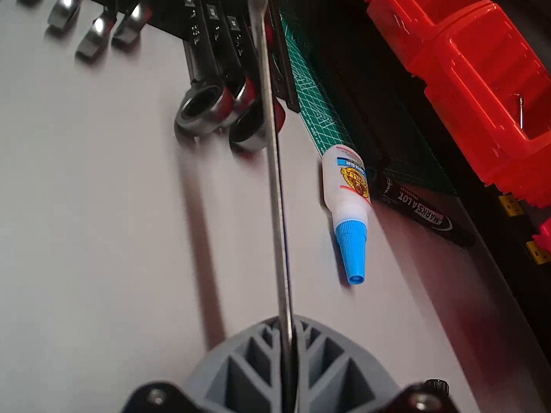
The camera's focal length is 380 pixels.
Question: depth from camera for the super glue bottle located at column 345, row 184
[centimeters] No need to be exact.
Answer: 24

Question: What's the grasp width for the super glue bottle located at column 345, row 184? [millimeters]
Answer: 24

